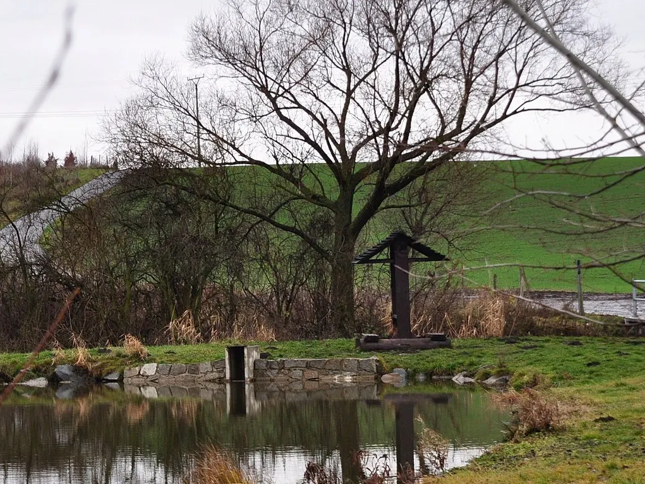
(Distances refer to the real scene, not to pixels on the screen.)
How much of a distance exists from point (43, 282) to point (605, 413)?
1731 centimetres

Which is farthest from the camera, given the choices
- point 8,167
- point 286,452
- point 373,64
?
point 373,64

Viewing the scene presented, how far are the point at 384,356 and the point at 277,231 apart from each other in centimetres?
850

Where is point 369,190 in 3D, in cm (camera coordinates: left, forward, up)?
(-141, 3264, 156)

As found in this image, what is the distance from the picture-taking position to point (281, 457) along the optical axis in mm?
11552

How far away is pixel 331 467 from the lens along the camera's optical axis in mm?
10648

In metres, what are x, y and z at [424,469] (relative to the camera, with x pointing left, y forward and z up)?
(-0.98, 10.15, -2.19)

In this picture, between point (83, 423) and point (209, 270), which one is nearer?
point (83, 423)

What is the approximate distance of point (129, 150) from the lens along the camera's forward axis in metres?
26.6

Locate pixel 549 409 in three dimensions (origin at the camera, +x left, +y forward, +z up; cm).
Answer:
(-253, 1192, -187)

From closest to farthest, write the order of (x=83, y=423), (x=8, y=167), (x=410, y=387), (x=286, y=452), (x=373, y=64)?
(x=8, y=167), (x=286, y=452), (x=83, y=423), (x=410, y=387), (x=373, y=64)

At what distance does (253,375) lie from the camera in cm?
2105

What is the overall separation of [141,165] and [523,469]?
1892 cm

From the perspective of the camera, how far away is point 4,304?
85.1ft

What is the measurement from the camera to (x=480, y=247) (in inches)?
1314

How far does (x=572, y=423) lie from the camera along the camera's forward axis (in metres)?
11.7

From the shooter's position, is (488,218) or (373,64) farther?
(373,64)

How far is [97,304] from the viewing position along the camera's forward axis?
26.2 metres

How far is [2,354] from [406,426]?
12760 millimetres

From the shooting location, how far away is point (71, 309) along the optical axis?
83.6ft

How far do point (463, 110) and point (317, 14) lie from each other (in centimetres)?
989

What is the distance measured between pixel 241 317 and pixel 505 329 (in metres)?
6.74

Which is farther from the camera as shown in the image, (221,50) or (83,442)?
(221,50)
